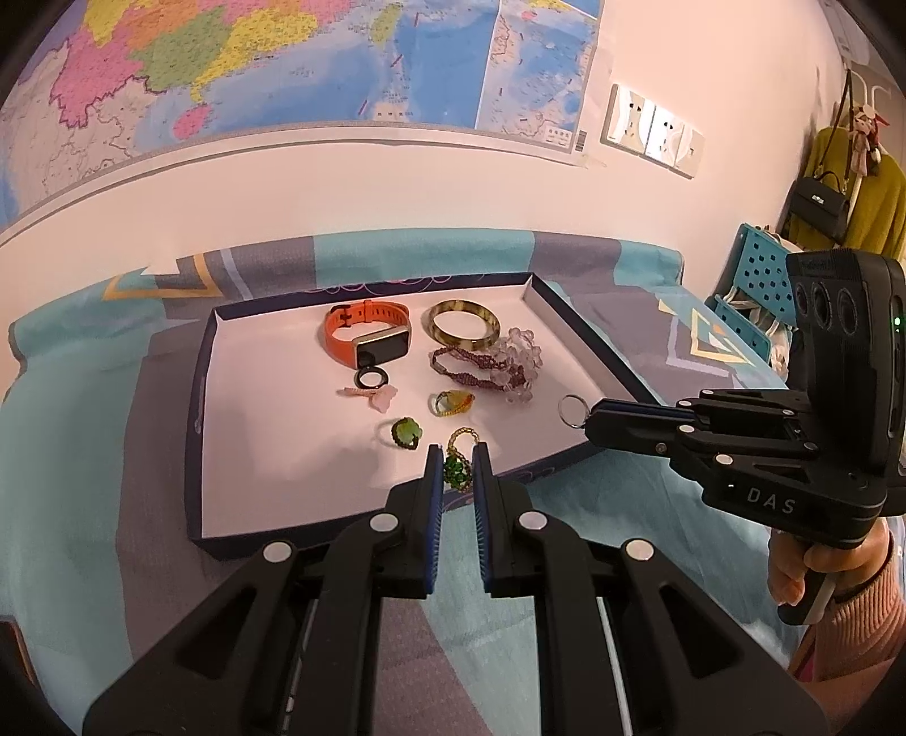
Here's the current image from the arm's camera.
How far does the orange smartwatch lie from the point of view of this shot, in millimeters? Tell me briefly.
Depth: 239mm.
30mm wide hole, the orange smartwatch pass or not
No
